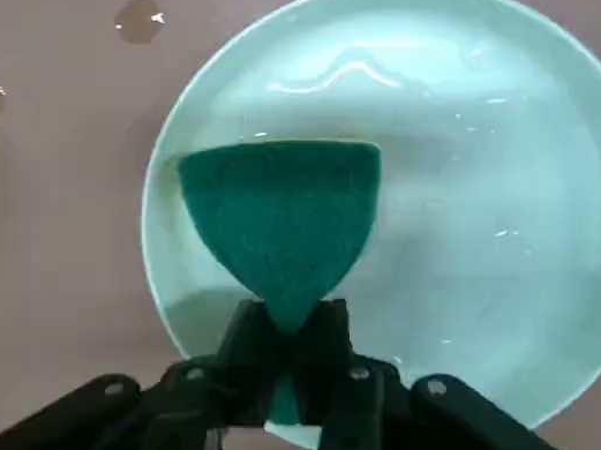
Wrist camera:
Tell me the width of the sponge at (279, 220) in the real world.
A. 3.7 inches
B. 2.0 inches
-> B.
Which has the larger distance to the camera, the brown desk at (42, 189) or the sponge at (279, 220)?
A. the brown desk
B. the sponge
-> A.
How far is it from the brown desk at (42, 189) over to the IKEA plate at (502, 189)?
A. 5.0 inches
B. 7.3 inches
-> B.
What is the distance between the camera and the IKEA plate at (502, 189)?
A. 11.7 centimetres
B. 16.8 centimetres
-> B.
